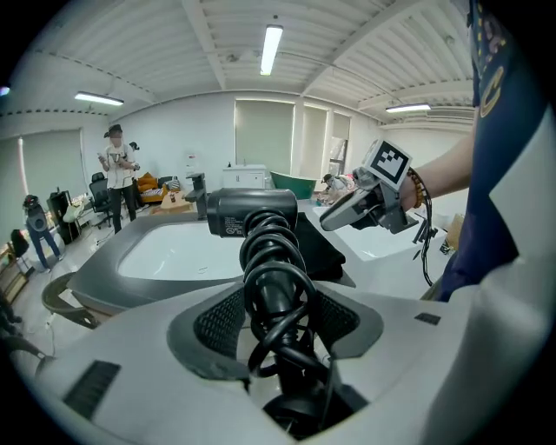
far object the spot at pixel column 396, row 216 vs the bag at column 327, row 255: the bag at column 327, row 255
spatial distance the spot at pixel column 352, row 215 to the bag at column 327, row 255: 0.14 m
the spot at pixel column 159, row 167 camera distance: 2.76 m
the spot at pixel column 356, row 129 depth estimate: 3.35 m
